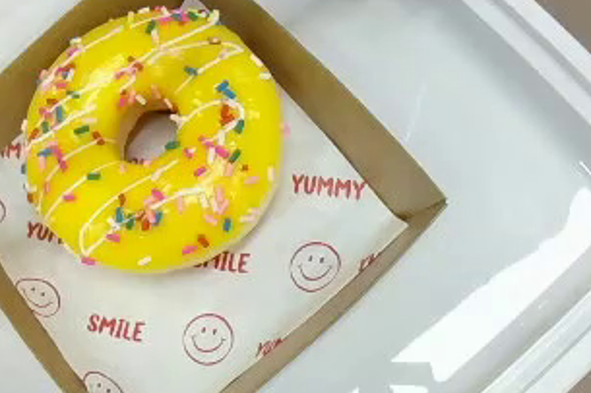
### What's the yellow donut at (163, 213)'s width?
8.7 cm

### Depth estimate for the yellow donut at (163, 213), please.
21.9 cm

